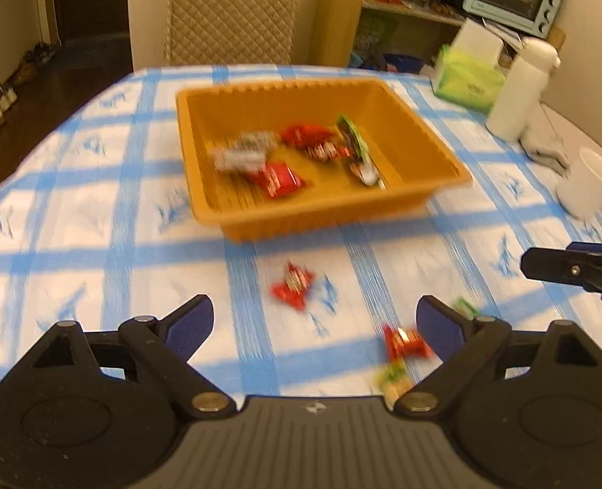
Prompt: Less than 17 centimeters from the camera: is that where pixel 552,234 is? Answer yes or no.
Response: No.

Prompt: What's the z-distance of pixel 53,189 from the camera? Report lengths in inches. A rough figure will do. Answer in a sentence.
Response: The range from the camera to pixel 53,189 is 13 inches.

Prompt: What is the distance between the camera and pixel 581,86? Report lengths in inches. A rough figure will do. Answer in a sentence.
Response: Measured from the camera, pixel 581,86 is 37 inches away.

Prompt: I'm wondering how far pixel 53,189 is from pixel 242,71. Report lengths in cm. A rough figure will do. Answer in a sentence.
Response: Going straight from pixel 242,71 to pixel 53,189 covers 36 centimeters.

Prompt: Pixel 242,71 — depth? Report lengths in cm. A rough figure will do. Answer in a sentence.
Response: Along the camera's viewing axis, pixel 242,71 is 54 centimeters out.

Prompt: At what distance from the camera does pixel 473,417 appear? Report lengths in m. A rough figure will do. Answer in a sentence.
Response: The range from the camera to pixel 473,417 is 0.05 meters.

